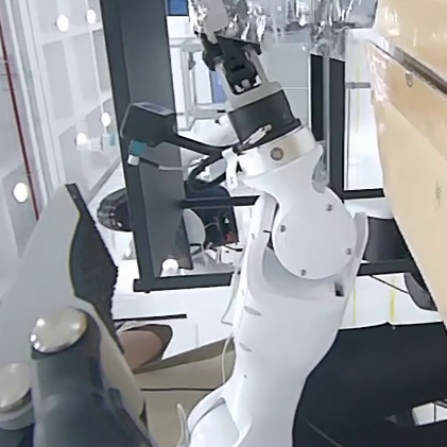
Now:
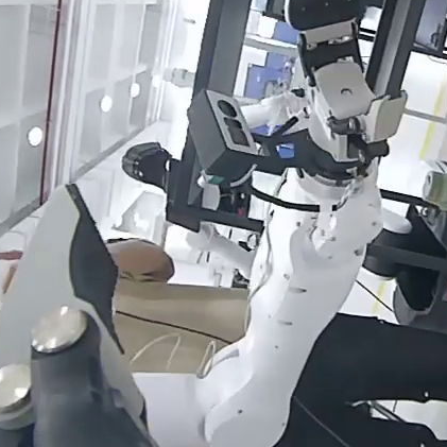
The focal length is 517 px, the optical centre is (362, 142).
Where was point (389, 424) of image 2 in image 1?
[422, 432]
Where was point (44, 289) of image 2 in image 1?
on the gripper
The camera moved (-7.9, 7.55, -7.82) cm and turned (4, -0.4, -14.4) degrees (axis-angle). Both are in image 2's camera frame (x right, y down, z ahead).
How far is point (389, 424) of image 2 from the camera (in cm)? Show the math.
In image 1: (422, 432)
Lens distortion: too large to triangulate
Estimated depth ≈ 103.6 cm
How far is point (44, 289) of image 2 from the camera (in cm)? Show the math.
In image 1: it moves with the camera, so can't triangulate
Estimated depth ≈ 8.8 cm
